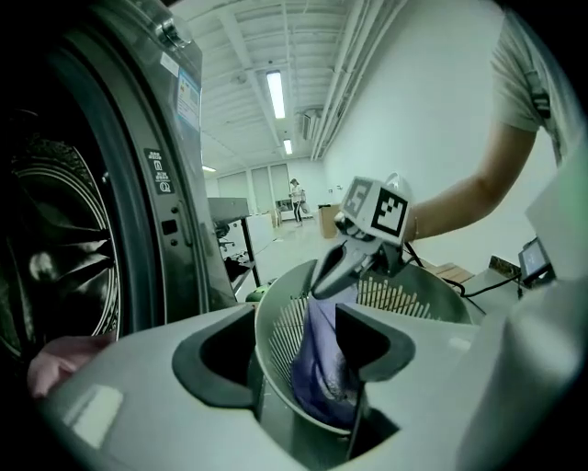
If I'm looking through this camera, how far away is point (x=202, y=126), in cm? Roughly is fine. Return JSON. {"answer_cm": 218}
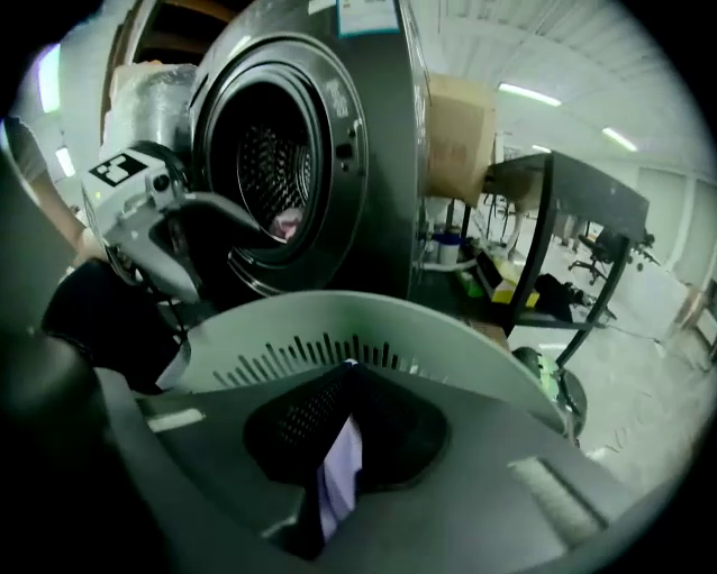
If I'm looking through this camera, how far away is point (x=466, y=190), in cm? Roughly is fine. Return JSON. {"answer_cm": 61}
